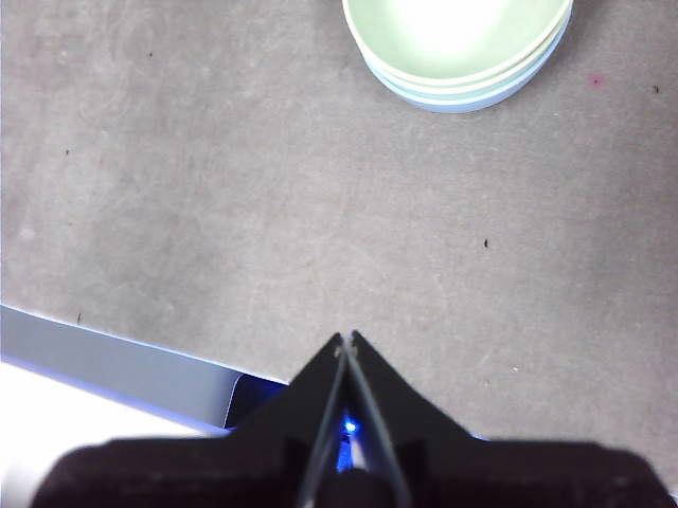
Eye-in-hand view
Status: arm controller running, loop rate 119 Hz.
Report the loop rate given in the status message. The loop rate is 119 Hz.
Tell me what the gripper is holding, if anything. Nothing that can be seen.
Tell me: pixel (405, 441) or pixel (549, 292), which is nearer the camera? Pixel (405, 441)
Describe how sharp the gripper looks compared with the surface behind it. The gripper is blurry, while the surface behind it is fairly sharp.
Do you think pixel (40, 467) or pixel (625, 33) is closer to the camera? Pixel (625, 33)
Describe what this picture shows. A dark gripper points over a worn grey-brown surface, with a stack of pale green and blue bowls at the top and a grey and white object with a blue glow near the lower left.
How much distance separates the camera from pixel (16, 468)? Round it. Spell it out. Sixteen inches
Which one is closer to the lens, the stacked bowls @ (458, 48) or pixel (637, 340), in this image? Pixel (637, 340)
